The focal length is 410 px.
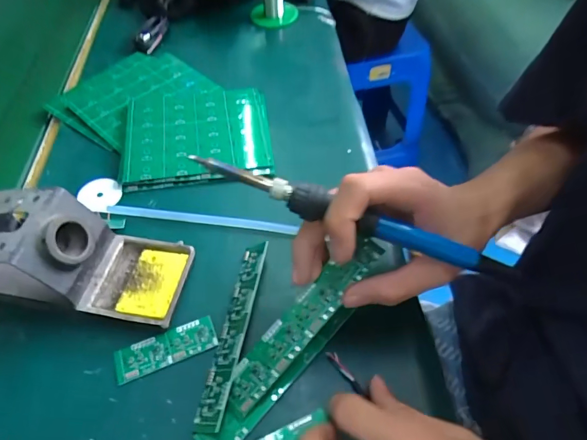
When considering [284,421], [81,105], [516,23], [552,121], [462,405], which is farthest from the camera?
[516,23]

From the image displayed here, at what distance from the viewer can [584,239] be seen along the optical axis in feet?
1.123

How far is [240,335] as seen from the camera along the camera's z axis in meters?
0.290

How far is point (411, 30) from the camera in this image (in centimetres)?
112.3

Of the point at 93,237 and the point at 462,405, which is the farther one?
the point at 462,405

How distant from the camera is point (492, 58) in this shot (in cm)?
134.9

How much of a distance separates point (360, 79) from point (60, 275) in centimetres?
97.7

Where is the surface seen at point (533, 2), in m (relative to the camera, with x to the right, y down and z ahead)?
(0.754, -0.687, 1.333)

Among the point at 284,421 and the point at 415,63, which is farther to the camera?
the point at 415,63

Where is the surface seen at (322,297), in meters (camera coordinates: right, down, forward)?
(0.019, 0.052, 0.275)

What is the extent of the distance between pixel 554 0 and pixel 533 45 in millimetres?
154

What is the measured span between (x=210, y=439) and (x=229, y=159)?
250 mm

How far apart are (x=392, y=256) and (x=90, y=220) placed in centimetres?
21.8

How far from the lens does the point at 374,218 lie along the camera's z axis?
24.7 cm

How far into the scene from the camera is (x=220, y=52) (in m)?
0.558

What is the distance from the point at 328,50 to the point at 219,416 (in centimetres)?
47.7

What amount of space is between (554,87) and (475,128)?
1.085 m

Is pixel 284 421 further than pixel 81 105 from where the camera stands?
No

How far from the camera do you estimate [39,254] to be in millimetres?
269

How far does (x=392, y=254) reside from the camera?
10.80 inches

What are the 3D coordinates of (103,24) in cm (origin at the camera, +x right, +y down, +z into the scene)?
(-27.0, -27.8, 57.2)

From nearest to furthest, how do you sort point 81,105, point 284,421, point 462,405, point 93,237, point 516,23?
1. point 284,421
2. point 93,237
3. point 462,405
4. point 81,105
5. point 516,23

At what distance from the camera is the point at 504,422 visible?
0.393m
